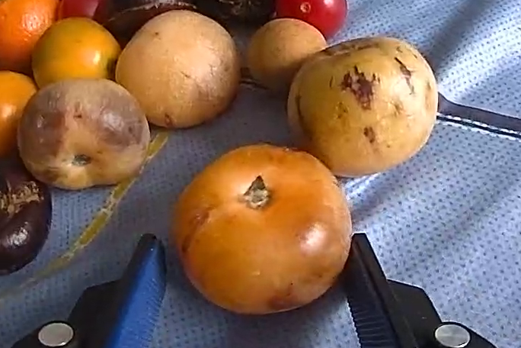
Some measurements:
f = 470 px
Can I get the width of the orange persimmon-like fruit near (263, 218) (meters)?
My estimate is 0.040 meters.
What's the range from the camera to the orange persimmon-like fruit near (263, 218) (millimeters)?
Roughly 100 millimeters from the viewpoint.
